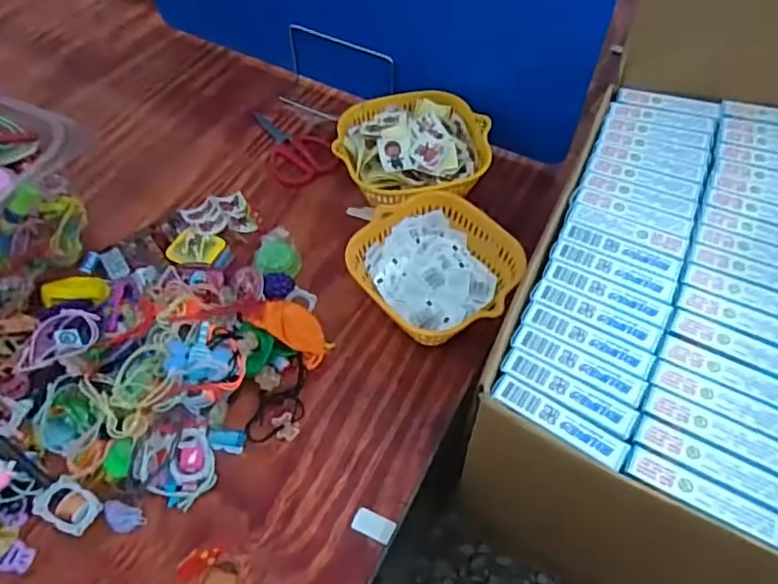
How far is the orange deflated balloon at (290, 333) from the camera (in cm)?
52.7
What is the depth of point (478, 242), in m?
0.509
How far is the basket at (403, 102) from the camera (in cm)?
62.8
